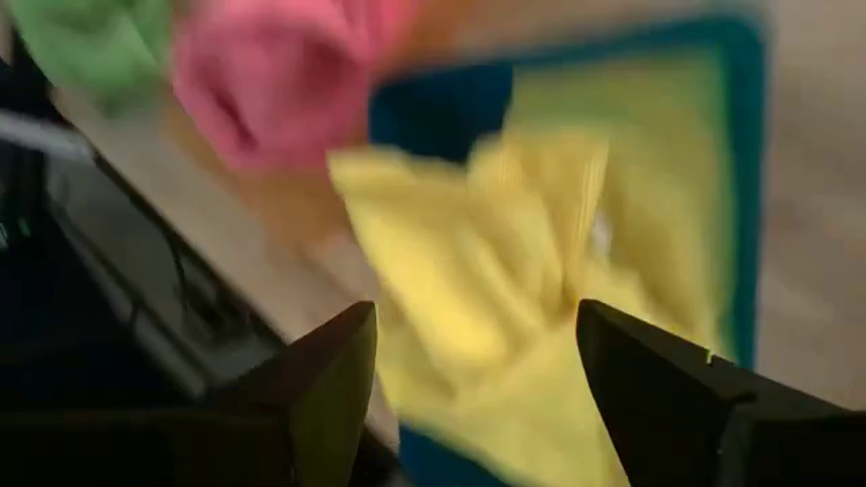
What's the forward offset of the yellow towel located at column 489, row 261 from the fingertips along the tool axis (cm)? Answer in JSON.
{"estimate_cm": 10.3}
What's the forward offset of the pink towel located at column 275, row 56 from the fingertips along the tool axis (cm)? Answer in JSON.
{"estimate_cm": 20.6}
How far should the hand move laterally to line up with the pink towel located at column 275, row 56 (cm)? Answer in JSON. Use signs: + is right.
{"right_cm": -11.6}
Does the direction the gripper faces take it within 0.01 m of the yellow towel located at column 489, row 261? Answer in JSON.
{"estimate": false}
